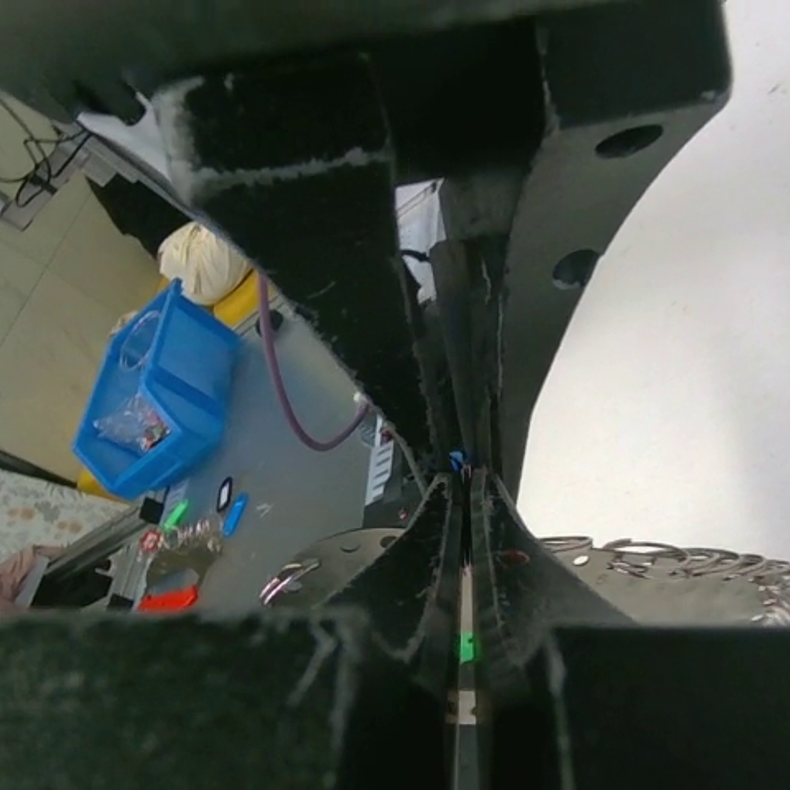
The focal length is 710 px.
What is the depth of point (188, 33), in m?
0.062
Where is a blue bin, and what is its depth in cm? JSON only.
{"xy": [170, 354], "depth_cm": 84.8}
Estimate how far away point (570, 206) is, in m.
0.095
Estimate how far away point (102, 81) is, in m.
0.066
